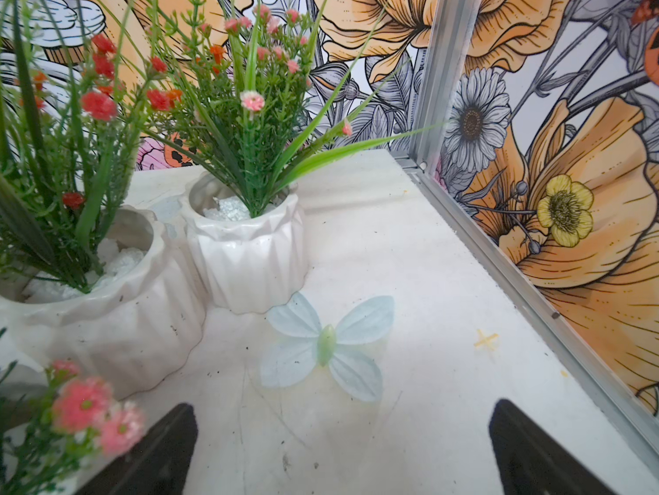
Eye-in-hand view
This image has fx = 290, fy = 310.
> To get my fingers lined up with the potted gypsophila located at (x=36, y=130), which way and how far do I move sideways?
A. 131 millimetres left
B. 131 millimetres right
A.
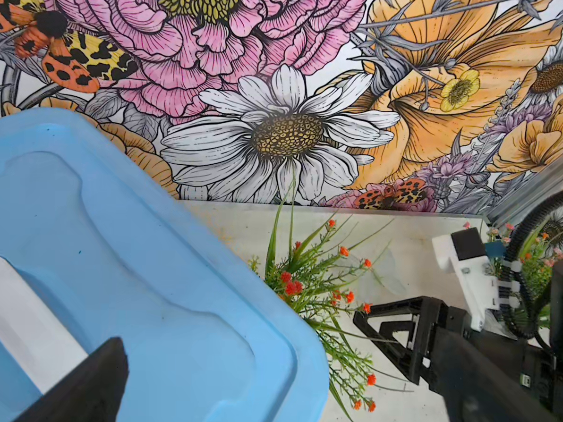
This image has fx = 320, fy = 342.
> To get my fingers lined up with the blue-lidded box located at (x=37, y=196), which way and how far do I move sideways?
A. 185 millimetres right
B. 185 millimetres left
B.
